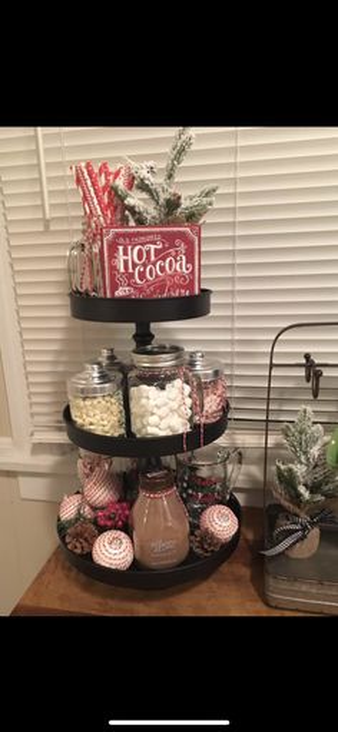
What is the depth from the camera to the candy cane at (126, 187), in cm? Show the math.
Edge pixels: (127, 165), (120, 224)
Actual span parallel to the image plane: about 9.7 cm
Apparent span = sqrt((127 - 120)^2 + (224 - 165)^2) = 59 px
Focal length: about 430 px
Distance from the camera = focal length * actual span / apparent span = 430 * 9.7 / 59 = 70.7 cm
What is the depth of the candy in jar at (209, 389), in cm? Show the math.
Edge pixels: (199, 350), (210, 423)
Actual span parallel to the image plane: about 12.8 cm
Apparent span = sqrt((210 - 199)^2 + (423 - 350)^2) = 74 px
Distance from the camera = focal length * actual span / apparent span = 430 * 12.8 / 74 = 74.4 cm
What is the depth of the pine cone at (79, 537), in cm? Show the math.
Edge pixels: (82, 519), (82, 554)
Actual span parallel to the image plane: about 6.4 cm
Apparent span = 554 - 519 = 35 px
Distance from the camera = focal length * actual span / apparent span = 430 * 6.4 / 35 = 78.6 cm
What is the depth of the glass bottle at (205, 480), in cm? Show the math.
Edge pixels: (197, 449), (197, 525)
Actual span parallel to the image plane: about 15.1 cm
Apparent span = 525 - 449 = 76 px
Distance from the camera = focal length * actual span / apparent span = 430 * 15.1 / 76 = 85.4 cm
